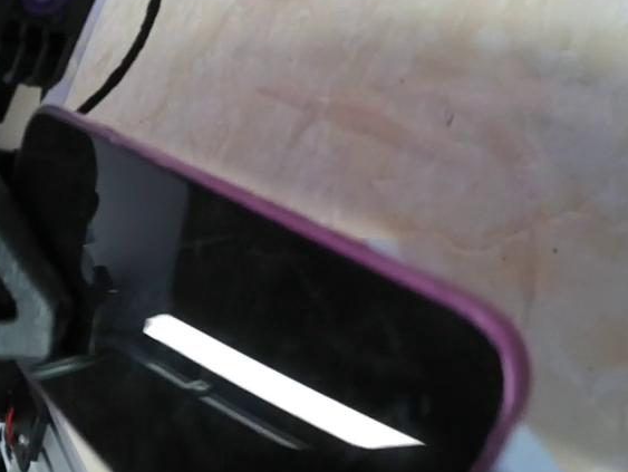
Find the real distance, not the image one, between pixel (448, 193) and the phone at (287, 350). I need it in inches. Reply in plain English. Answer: The phone at (287, 350) lies at a distance from pixel (448, 193) of about 5.9 inches.
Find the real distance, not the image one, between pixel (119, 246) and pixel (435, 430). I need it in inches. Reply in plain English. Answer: Pixel (435, 430) lies at a distance from pixel (119, 246) of about 2.9 inches.
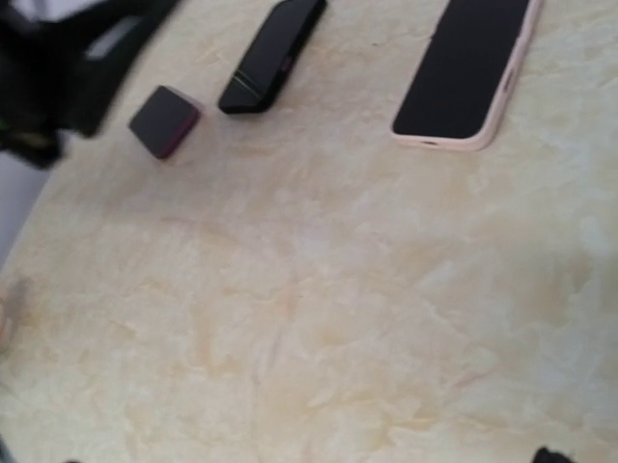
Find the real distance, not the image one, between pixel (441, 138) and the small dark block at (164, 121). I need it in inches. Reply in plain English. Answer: The small dark block at (164, 121) lies at a distance from pixel (441, 138) of about 14.3 inches.
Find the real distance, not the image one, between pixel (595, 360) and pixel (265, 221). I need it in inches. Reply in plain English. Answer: Pixel (265, 221) lies at a distance from pixel (595, 360) of about 9.9 inches.
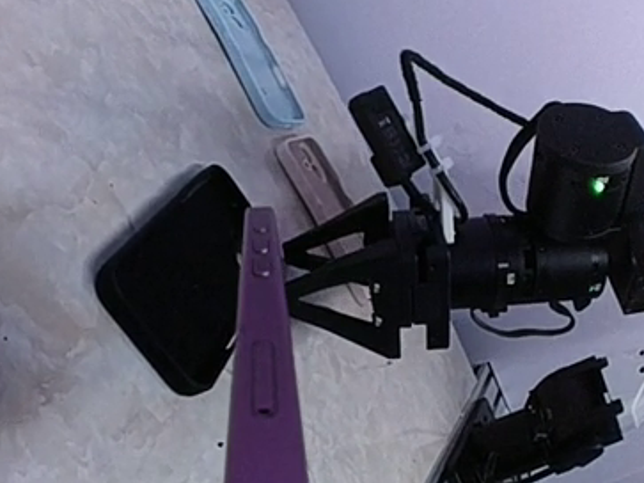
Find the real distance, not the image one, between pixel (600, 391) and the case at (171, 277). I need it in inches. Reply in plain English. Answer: The case at (171, 277) lies at a distance from pixel (600, 391) of about 16.2 inches.
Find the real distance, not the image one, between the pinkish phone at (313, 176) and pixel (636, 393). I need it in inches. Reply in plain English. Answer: Pixel (636, 393) lies at a distance from the pinkish phone at (313, 176) of about 13.7 inches.
